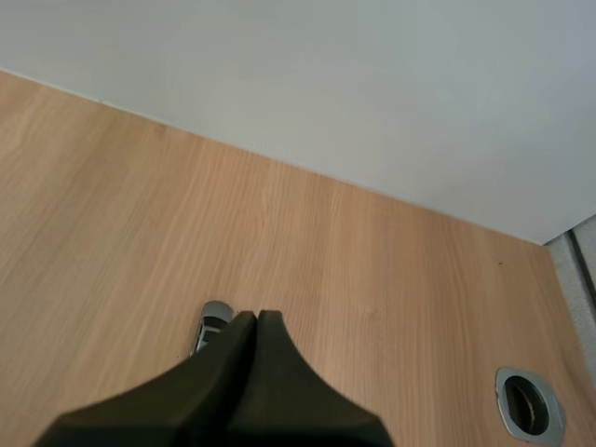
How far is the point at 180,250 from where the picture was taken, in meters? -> Somewhere near 0.344m.
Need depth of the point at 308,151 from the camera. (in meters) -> About 0.425m.
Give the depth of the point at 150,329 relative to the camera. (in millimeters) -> Approximately 300mm.
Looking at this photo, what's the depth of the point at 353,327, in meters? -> Around 0.359m.
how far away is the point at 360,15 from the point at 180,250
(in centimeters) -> My estimate is 26.1cm.
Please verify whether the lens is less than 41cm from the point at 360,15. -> yes
